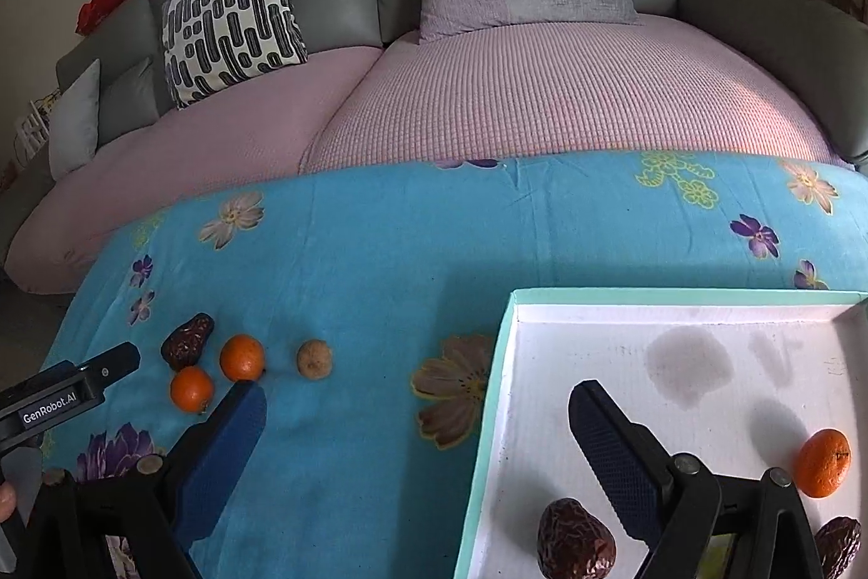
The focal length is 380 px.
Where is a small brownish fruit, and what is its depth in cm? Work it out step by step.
Location: (314, 358)
Edge pixels: (314, 339), (314, 379)
Size in pixels = 379 - 339 = 40 px
True size: about 2.6 cm
Depth = focal length * true size / size in pixels = 380 * 2.6 / 40 = 24.7 cm
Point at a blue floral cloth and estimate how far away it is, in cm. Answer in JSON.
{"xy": [331, 551], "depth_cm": 16.8}
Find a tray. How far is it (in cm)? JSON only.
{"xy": [730, 375], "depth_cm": 16.4}
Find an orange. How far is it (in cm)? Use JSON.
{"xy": [241, 358], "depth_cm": 24.3}
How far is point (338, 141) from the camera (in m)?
0.458
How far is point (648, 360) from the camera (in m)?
0.188
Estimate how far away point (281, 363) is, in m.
0.257
